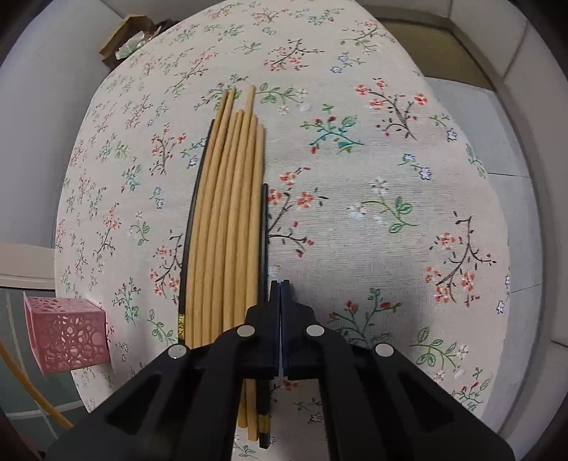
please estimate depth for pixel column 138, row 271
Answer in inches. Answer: 6.6in.
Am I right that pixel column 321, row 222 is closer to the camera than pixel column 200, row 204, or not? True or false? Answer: True.
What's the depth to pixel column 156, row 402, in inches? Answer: 1.6in.
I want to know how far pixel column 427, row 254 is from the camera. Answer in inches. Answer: 4.1in.
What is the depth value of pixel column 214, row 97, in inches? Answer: 6.7in.
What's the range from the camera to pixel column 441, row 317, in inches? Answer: 3.7in.
